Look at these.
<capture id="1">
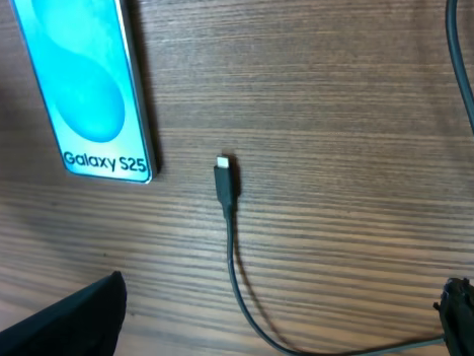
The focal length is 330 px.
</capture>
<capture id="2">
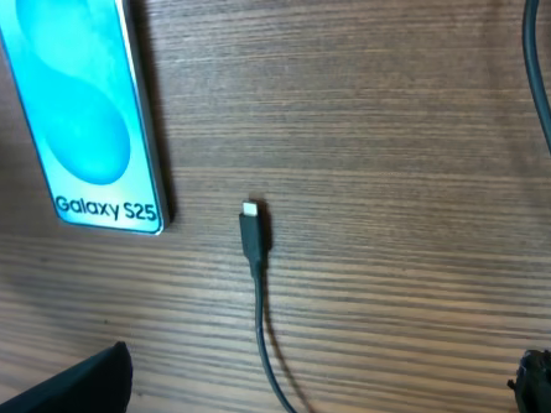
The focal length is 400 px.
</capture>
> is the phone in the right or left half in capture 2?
left
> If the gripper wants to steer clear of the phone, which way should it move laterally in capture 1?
right
